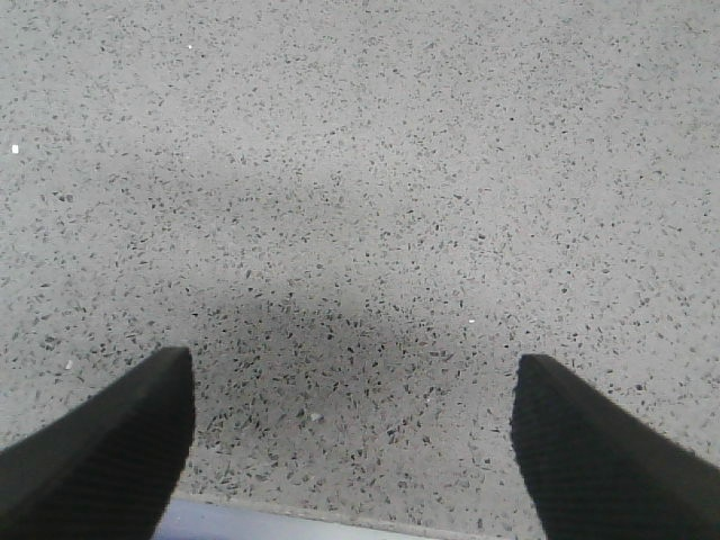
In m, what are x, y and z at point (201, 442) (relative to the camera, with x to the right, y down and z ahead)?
(-0.061, 0.074, 0.221)

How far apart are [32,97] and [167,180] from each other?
0.086 m

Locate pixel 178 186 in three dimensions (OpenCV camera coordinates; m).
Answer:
(-0.085, -0.034, 0.266)

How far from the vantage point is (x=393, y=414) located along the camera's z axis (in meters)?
0.231

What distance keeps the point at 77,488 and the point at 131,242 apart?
0.198 metres

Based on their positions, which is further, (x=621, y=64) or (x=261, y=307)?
(x=621, y=64)

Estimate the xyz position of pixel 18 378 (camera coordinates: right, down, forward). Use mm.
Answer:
(-137, 49, 227)

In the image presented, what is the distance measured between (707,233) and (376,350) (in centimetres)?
17.7

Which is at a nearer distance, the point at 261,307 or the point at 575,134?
the point at 261,307

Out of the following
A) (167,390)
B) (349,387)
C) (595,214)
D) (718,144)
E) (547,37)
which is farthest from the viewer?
(547,37)

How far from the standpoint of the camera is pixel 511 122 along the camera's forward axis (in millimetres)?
296

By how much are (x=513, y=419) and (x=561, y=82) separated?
0.804 ft

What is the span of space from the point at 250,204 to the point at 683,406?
0.700 ft

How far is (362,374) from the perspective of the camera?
236mm

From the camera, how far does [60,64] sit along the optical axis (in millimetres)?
291

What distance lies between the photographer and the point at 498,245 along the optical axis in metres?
0.265

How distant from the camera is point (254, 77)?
0.973ft

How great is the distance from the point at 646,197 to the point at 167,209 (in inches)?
9.32

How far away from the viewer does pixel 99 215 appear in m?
0.258

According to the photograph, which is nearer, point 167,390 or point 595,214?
point 167,390

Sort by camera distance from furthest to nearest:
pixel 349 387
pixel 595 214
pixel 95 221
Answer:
1. pixel 595 214
2. pixel 95 221
3. pixel 349 387

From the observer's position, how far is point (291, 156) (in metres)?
0.277

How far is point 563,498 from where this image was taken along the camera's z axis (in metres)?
0.095
